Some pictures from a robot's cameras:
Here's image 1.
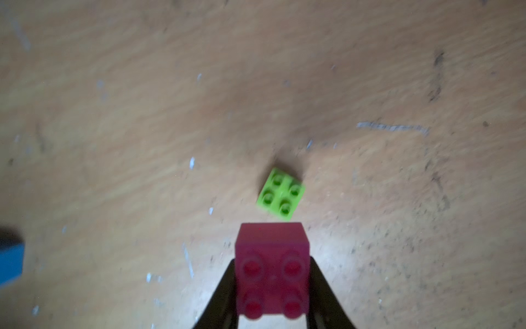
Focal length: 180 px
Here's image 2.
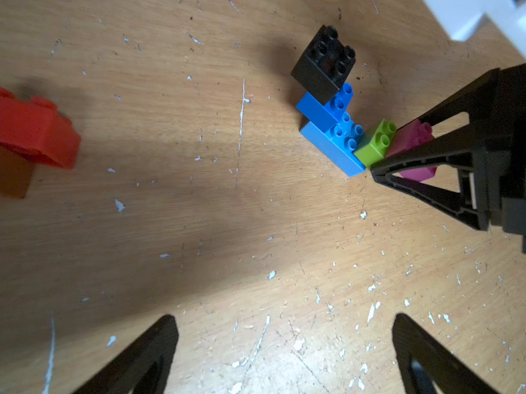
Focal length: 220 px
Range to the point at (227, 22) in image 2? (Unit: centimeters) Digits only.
18.6
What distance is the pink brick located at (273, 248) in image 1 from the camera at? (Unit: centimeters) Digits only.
6.9
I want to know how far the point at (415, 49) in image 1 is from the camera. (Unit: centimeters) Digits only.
16.6
